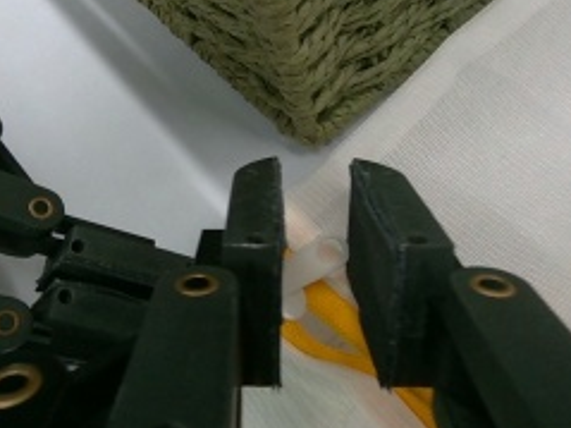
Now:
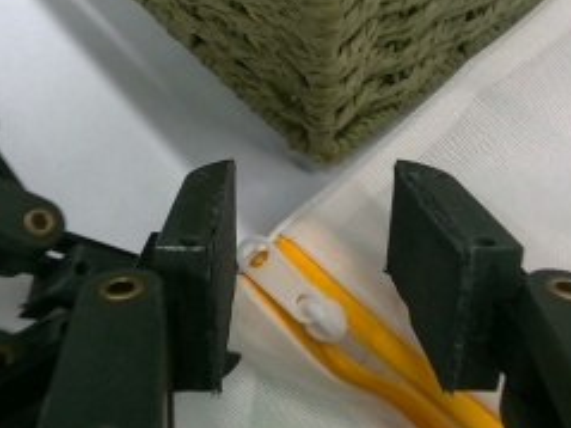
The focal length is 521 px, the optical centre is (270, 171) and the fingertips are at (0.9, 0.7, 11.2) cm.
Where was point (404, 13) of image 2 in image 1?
out of view
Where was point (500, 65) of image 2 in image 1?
[484, 38]
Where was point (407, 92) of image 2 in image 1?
[387, 72]
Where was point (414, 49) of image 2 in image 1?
[386, 31]
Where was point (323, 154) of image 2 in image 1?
[308, 137]
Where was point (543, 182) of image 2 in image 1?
[520, 152]
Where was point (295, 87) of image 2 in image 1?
[271, 76]
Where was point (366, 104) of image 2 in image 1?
[345, 87]
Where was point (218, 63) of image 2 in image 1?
[213, 58]
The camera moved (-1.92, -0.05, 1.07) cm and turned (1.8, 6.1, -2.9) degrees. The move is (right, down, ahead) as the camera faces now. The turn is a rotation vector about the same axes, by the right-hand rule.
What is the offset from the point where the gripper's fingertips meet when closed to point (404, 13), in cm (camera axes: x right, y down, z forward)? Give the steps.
Match in image 1: out of view, so can't triangulate
Estimated depth ≈ 12.2 cm
Right of the camera = (x - centre x) × depth / focal length = (404 - 270) × 12.2 / 521 = 3.1 cm
Down from the camera = (y - centre y) × depth / focal length = (13 - 171) × 12.2 / 521 = -3.7 cm
From the fingertips = (right, down, depth) - fingertips = (3.1, -3.7, 12.2) - (0.9, 0.7, 11.2) = (2.2, -4.4, 1.0) cm
Between the fingers? no
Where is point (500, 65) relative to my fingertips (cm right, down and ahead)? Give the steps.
Match in image 1: (484, 38)
Lens distortion: small
Without the rotation = (484, 38) rotated by (-1.8, -6.1, 2.9) degrees = (426, 69)
Shift in x = 426 - 500 = -74 px
Pixels from centre = 426 - 270 = 156 px
Depth = (focal length × move right - pixels from centre × move ahead) / shift = (521 × (-1.92) - 156 × 1.07) / (-74) = (-1000.32 - 166.92) / (-74) = -1167.24 / (-74) = 15.8 cm
Right of the camera = (x - centre x) × depth / focal length = (500 - 270) × 15.8 / 521 = 7.0 cm
Down from the camera = (y - centre y) × depth / focal length = (65 - 171) × 15.8 / 521 = -3.2 cm
From the fingertips = (right, down, depth) - fingertips = (7.0, -3.2, 15.8) - (0.9, 0.7, 11.2) = (6.1, -3.9, 4.6) cm
Between the fingers? no
